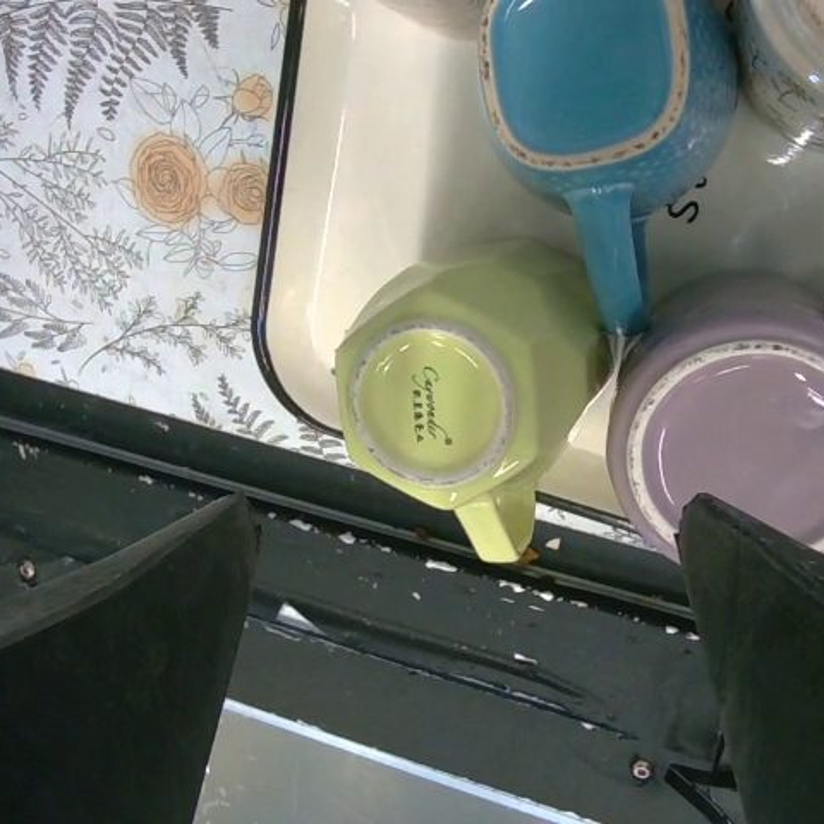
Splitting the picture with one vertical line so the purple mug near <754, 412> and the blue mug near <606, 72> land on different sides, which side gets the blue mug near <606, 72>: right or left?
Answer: left
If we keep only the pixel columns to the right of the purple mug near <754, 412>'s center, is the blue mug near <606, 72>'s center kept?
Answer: no
